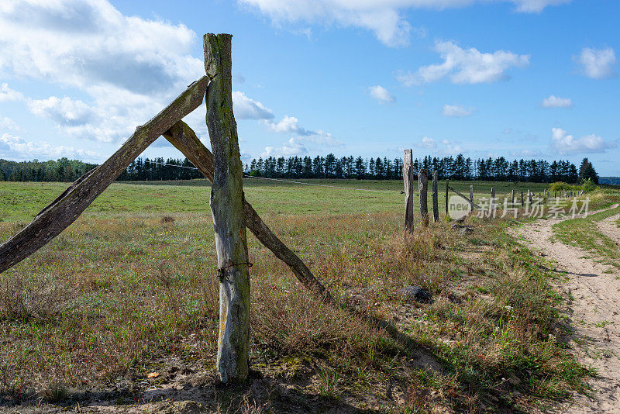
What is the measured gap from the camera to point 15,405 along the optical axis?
3434 millimetres

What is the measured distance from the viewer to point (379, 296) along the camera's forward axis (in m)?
6.68

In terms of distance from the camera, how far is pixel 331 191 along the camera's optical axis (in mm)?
68125

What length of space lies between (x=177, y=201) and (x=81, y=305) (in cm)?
3894

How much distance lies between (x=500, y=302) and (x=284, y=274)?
13.8 ft

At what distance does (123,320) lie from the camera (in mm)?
5152

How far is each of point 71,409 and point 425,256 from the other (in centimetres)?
799

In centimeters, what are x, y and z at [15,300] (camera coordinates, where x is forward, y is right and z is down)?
(573, -479, 152)

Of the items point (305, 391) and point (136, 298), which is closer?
point (305, 391)

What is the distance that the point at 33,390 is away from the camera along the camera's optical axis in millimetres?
3621

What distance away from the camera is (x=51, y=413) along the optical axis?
3.32 m

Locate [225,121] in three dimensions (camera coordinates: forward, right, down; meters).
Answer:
(4.04, -0.96, -0.98)

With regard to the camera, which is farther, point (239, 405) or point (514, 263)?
point (514, 263)

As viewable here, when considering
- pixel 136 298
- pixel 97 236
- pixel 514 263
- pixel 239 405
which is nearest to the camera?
pixel 239 405

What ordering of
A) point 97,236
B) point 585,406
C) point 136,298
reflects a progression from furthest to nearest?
1. point 97,236
2. point 136,298
3. point 585,406

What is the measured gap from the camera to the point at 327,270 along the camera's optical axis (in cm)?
791

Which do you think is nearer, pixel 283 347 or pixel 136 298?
pixel 283 347

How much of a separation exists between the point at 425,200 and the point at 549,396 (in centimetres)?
954

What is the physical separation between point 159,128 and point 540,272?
987 cm

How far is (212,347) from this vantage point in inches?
178

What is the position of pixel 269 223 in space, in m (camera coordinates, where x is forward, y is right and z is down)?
(17.86, -2.06, 0.84)

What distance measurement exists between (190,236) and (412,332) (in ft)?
35.2

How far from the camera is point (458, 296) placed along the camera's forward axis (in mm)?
7109
